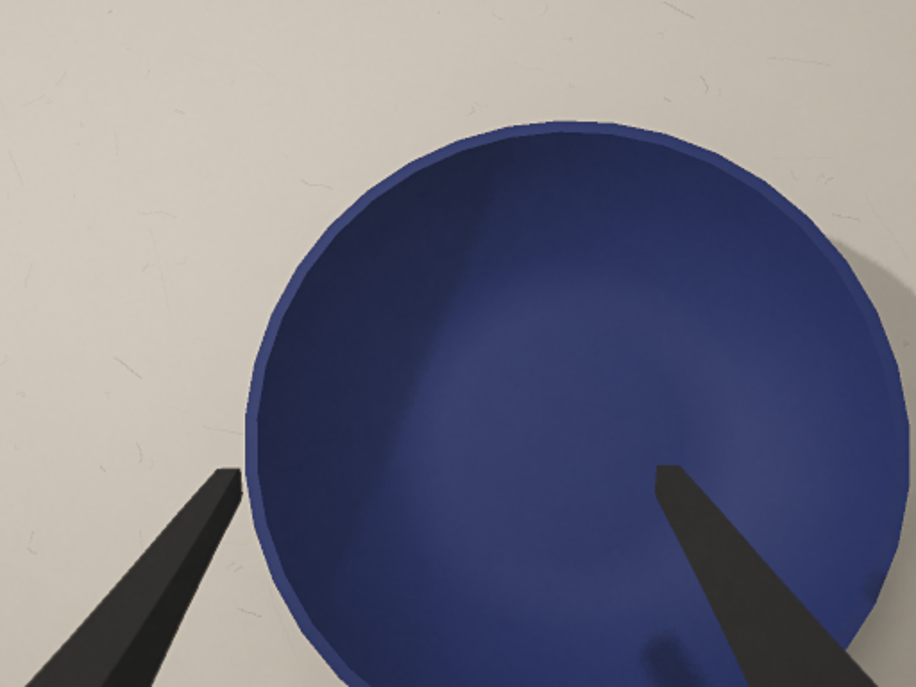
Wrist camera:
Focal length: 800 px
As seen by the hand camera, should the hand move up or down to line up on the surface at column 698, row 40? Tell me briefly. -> Needs to go up.
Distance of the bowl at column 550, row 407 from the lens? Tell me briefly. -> Approximately 8.2 inches.
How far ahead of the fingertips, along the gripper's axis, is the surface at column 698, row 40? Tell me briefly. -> Close to 4.9 inches.
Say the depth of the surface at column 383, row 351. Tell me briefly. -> Close to 8.3 inches.
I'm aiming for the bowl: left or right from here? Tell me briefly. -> The bowl? right.
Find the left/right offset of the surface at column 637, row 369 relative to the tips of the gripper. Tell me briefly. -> Maybe 1.9 inches to the right.
